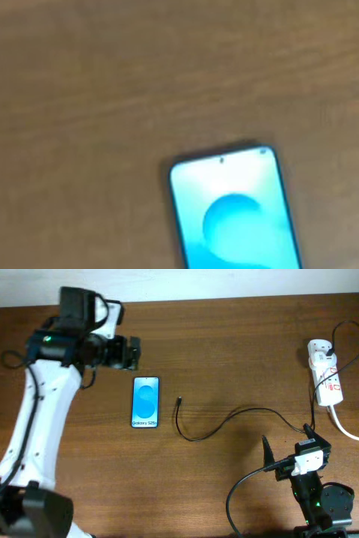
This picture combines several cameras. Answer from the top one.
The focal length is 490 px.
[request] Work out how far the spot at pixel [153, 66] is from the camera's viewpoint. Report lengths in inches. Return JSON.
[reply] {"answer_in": 13.8}
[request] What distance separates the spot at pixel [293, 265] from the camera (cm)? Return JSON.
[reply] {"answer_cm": 31.9}
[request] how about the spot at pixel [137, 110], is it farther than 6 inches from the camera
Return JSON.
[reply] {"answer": true}
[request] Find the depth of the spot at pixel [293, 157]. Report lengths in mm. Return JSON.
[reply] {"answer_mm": 340}
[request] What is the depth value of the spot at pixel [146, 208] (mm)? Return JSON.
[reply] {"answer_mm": 335}
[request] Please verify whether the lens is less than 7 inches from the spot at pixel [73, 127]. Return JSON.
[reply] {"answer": false}
